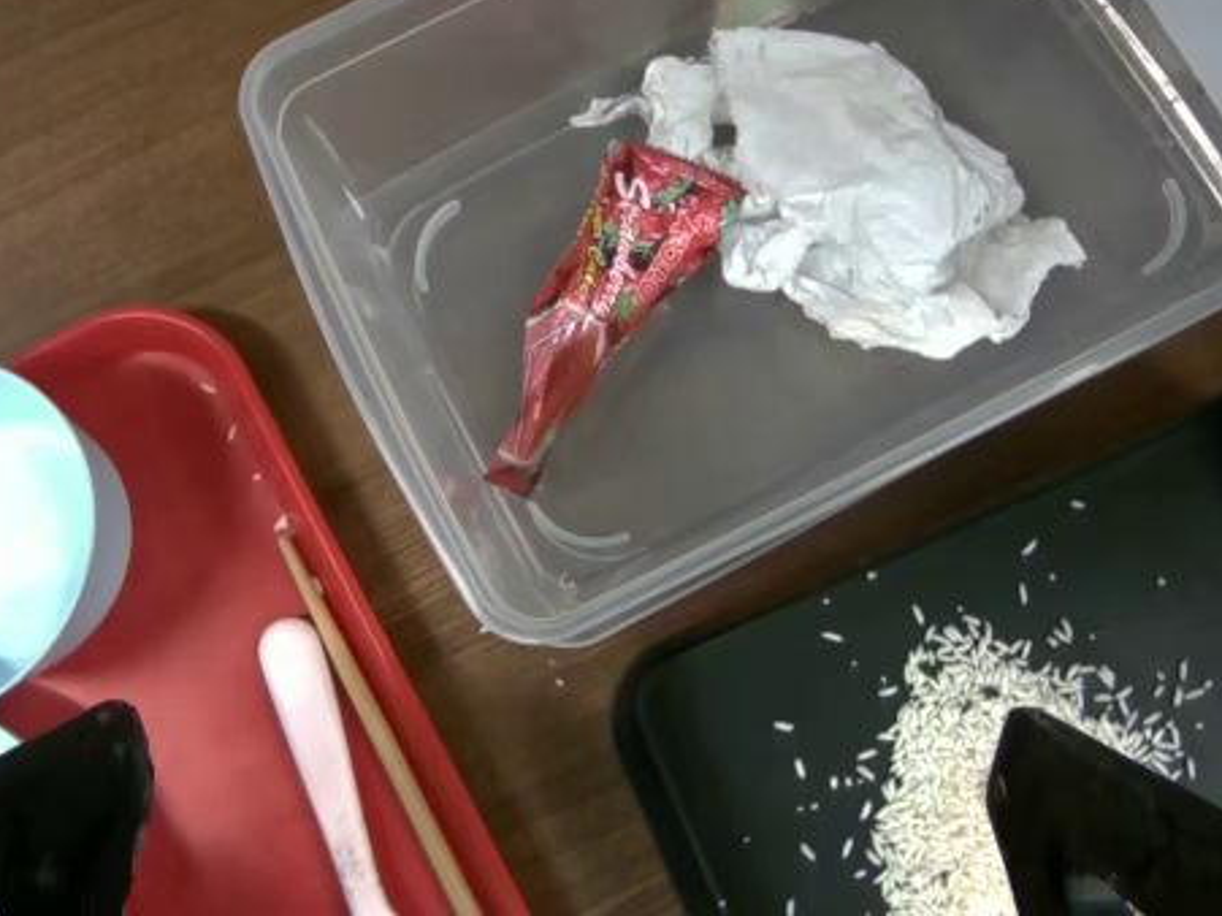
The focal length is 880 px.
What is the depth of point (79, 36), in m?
0.369
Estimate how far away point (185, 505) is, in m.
0.327
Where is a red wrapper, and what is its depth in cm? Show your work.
Pixel: (665, 201)
Endpoints: (513, 490), (684, 160)
Size in pixels = √((684 − 513)² + (490 − 160)²) = 372 px
True size ≈ 13.3 cm
Distance = focal length × true size ÷ size in pixels = 880 × 13.3 ÷ 372 = 31.5 cm
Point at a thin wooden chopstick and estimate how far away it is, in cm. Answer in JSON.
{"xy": [429, 833], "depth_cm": 29.6}
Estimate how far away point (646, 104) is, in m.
0.333
